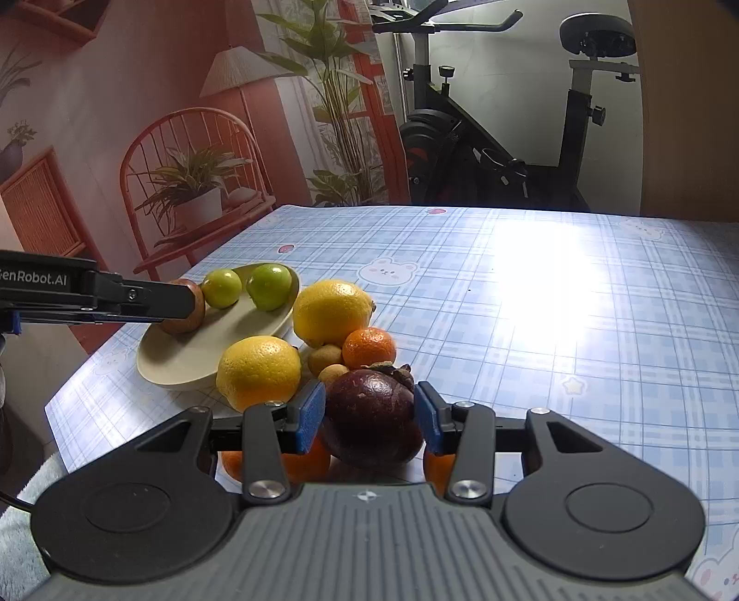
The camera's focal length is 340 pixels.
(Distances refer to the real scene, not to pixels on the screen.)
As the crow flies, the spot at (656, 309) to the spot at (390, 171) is one thousand fifty-one millimetres.
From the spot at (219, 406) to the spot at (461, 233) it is three hundred twenty-four millimetres.
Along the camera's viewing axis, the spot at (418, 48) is nine hundred twenty-six millimetres out.
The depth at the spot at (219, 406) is two hundred fifty-seven millimetres.
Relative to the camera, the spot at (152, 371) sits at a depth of two hundred eighty-six millimetres.
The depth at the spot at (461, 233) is four hundred two millimetres.
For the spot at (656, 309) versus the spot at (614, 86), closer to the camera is the spot at (656, 309).
